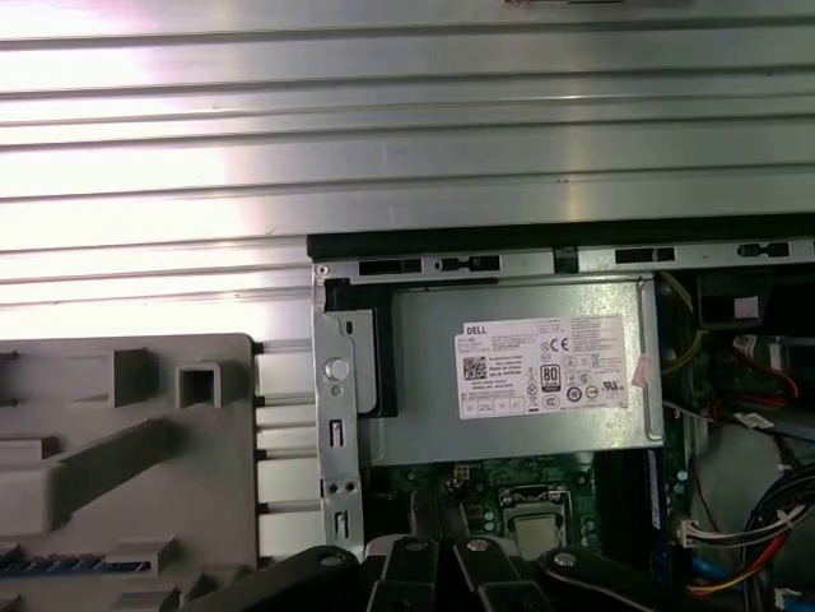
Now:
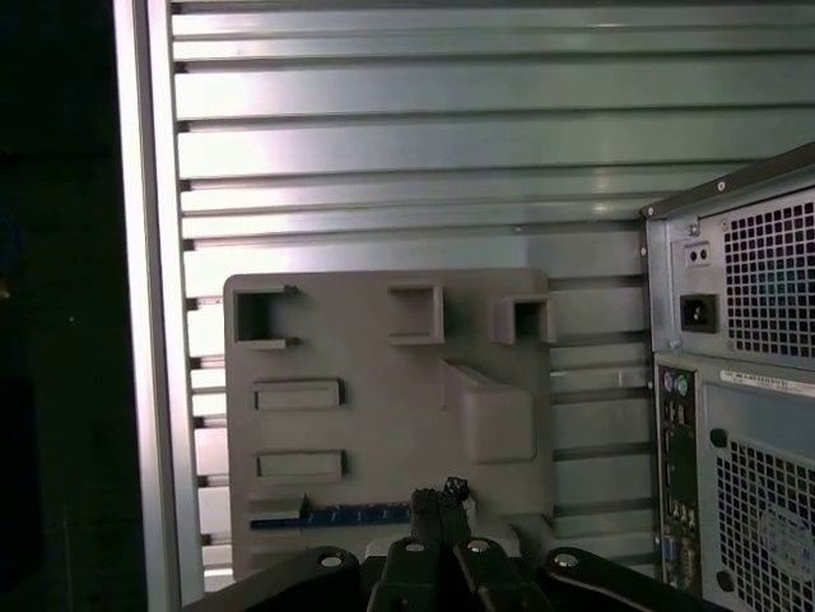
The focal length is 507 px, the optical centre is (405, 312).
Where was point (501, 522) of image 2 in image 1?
[200, 571]
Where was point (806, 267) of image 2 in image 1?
hidden
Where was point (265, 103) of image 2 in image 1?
out of view
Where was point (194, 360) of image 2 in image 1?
out of view
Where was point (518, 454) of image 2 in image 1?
[27, 530]
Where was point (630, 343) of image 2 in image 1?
hidden
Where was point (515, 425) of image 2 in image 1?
[24, 503]
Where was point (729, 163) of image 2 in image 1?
hidden
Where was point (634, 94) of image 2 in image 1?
[335, 170]
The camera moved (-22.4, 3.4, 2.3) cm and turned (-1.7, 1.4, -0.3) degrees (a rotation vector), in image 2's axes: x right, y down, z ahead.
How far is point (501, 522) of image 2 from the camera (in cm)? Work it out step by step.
Same point in image 1: (200, 571)
Lens distortion: small
Without the rotation = (200, 571) rotated by (1.7, -1.4, 0.3) degrees = (187, 554)
Disparity in x = 187 - 501 = -314 px
Pixels from centre = 187 - 405 = -218 px
Depth = (focal length * move right - pixels from centre * move ahead) / disparity = (507 * (-22.4) - (-218) * 2.3) / (-314) = (-11356.8 - (-501.4)) / (-314) = -10855.4 / (-314) = 34.6 cm
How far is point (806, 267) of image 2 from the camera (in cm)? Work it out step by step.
Same point in image 1: hidden, so can't triangulate
Depth: about 23.3 cm
